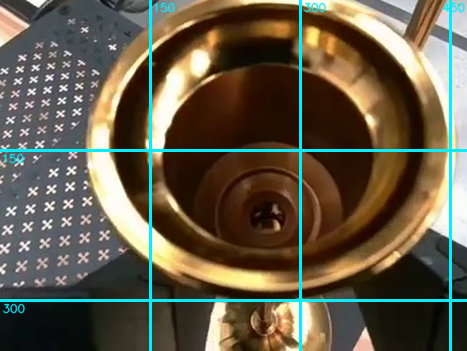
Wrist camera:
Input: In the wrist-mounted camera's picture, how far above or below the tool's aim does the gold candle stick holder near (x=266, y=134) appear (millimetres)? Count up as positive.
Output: 24
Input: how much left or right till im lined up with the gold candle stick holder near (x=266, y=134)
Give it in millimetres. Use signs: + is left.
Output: 6
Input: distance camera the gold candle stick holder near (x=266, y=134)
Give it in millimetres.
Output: 93
